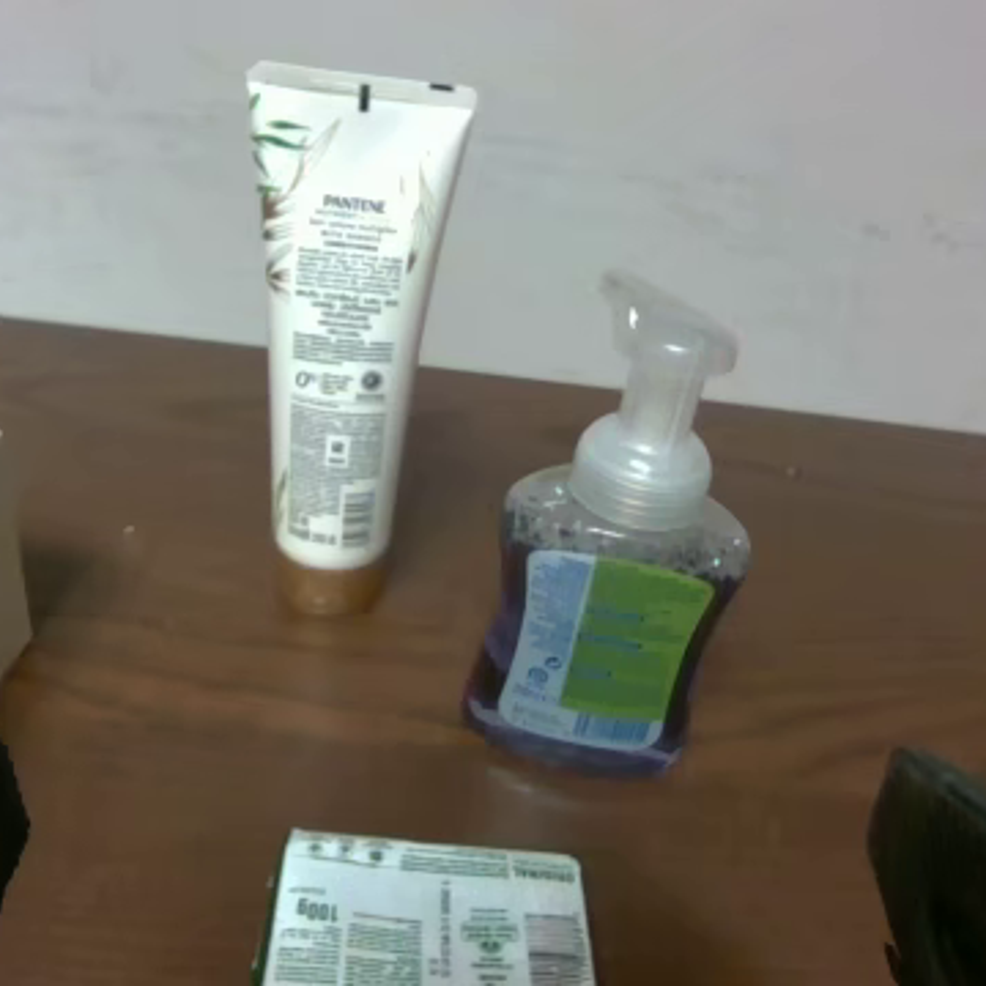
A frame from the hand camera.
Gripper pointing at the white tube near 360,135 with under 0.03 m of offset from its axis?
no
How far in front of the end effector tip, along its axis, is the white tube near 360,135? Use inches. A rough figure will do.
10 in
